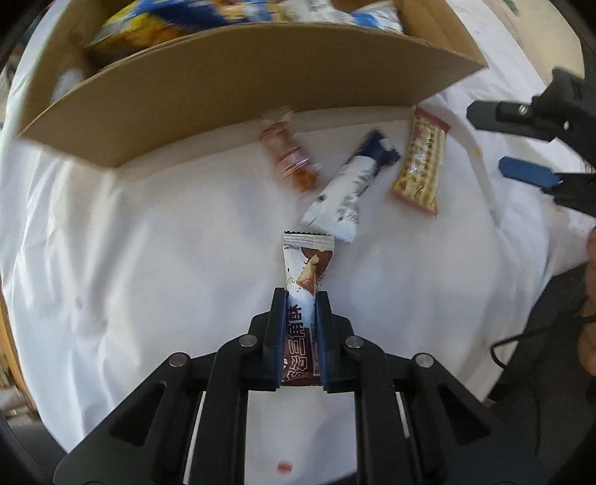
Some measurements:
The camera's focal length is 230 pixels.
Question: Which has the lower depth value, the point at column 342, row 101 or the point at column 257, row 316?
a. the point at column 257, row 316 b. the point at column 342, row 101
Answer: a.

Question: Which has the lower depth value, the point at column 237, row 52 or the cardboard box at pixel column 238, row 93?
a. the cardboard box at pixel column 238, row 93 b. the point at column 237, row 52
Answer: b.

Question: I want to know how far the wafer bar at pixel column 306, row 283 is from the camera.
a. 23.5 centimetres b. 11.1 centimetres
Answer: b.

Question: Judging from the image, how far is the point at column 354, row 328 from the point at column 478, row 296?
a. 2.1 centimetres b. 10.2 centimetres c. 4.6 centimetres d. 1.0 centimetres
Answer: b.

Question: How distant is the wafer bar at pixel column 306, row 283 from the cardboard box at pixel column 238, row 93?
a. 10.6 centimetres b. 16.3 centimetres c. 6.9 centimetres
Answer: a.

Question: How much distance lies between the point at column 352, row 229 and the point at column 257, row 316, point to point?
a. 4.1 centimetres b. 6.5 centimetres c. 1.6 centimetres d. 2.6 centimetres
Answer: b.

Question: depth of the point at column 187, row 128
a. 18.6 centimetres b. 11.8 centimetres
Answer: b.

